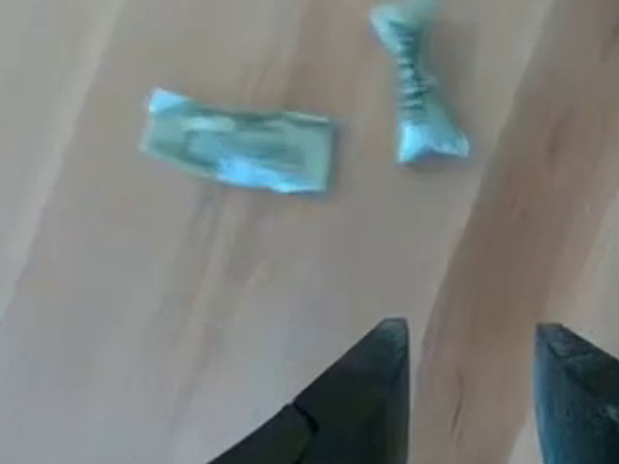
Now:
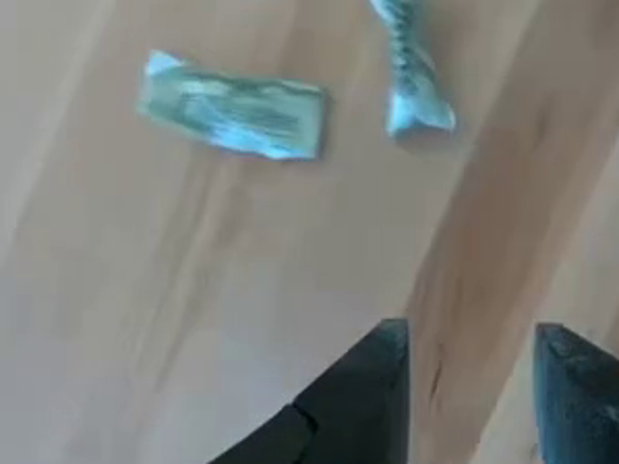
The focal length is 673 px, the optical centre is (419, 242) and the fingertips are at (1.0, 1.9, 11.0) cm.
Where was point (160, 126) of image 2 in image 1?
[165, 165]
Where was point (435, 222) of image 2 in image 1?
[451, 249]
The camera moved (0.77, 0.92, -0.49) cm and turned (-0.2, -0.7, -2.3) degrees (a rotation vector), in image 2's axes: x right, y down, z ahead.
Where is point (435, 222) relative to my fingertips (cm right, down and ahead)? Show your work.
In image 1: (451, 249)
Lens distortion: small
Without the rotation = (451, 249) rotated by (0.2, 0.7, 2.3) degrees = (459, 248)
Parallax in y = 248 − 222 = 26 px
Pixels from centre = 248 − 242 = 6 px
Depth = (focal length × move down − pixels from centre × move ahead) ÷ parallax = (673 × 0.92 − 6 × (-0.49)) ÷ 26 = (619.16 − (-2.94)) ÷ 26 = 622.1 ÷ 26 = 23.9 cm
Right of the camera = (x − centre x) × depth ÷ focal length = (435 − 419) × 23.9 ÷ 673 = 0.6 cm
Down from the camera = (y − centre y) × depth ÷ focal length = (222 − 242) × 23.9 ÷ 673 = -0.7 cm
Offset = (right, down, depth) − fingertips = (0.6, -0.7, 23.9) − (1.0, 1.9, 11.0) = (-0.4, -2.6, 12.9) cm
Would closing now pinch that exact spot? no
